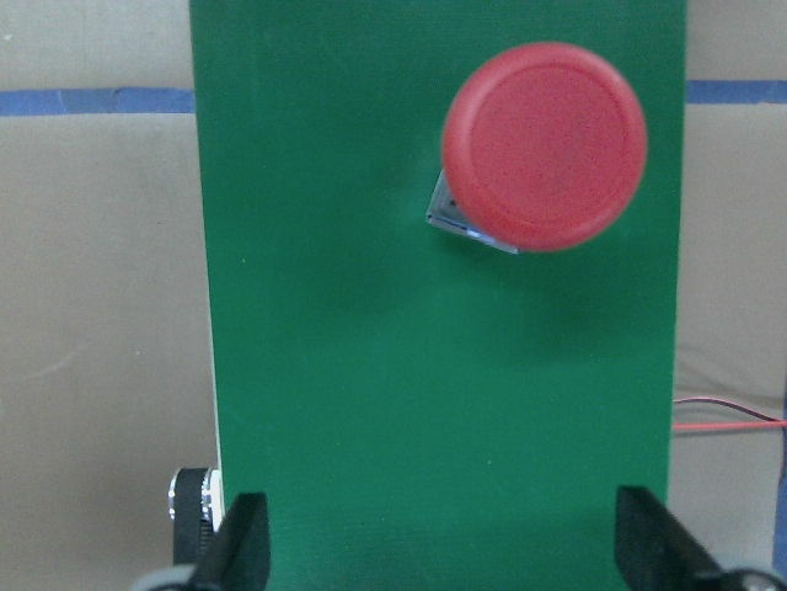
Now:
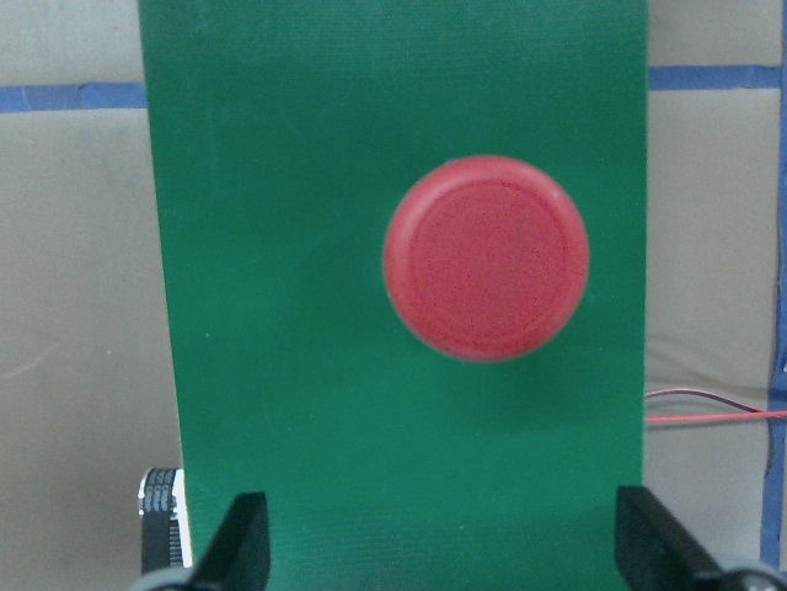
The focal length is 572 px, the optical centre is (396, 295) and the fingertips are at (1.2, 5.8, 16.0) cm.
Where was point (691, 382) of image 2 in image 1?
[711, 391]
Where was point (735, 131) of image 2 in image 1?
[759, 143]
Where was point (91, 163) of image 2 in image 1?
[125, 166]
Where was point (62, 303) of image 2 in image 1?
[93, 303]
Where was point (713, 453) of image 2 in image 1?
[730, 461]
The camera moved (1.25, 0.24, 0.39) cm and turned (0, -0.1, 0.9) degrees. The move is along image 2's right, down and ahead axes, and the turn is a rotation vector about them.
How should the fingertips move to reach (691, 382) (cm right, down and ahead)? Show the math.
Same point in image 1: (711, 391)
Lens distortion: small
With the camera's turn undone = (711, 391) rotated by (0, 0.1, -0.9) degrees = (714, 386)
Disparity in x = 714 − 691 = 23 px
Pixels from centre = 714 − 396 = 318 px
Depth = (focal length × move right − pixels from centre × move ahead) / disparity = (572 × 1.25 − 318 × 0.39) / 23 = (715 − 124.02) / 23 = 590.98 / 23 = 25.7 cm
Right of the camera = (x − centre x) × depth / focal length = (691 − 396) × 25.7 / 572 = 13.3 cm
Down from the camera = (y − centre y) × depth / focal length = (382 − 295) × 25.7 / 572 = 3.9 cm
From the fingertips = (right, down, depth) − fingertips = (13.3, 3.9, 25.7) − (1.2, 5.8, 16.0) = (12.1, -1.9, 9.7) cm
Would the fingertips close on that exact spot? no
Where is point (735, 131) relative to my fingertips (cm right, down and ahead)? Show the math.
Same point in image 1: (759, 143)
Lens distortion: small
With the camera's turn undone = (759, 143) rotated by (0, 0.1, -0.9) degrees = (758, 137)
Disparity in x = 758 − 735 = 23 px
Pixels from centre = 758 − 396 = 362 px
Depth = (focal length × move right − pixels from centre × move ahead) / disparity = (572 × 1.25 − 362 × 0.39) / 23 = (715 − 141.18) / 23 = 573.82 / 23 = 24.9 cm
Right of the camera = (x − centre x) × depth / focal length = (735 − 396) × 24.9 / 572 = 14.8 cm
Down from the camera = (y − centre y) × depth / focal length = (131 − 295) × 24.9 / 572 = -7.1 cm
From the fingertips = (right, down, depth) − fingertips = (14.8, -7.1, 24.9) − (1.2, 5.8, 16.0) = (13.6, -12.9, 8.9) cm
Would the fingertips close on that exact spot? no
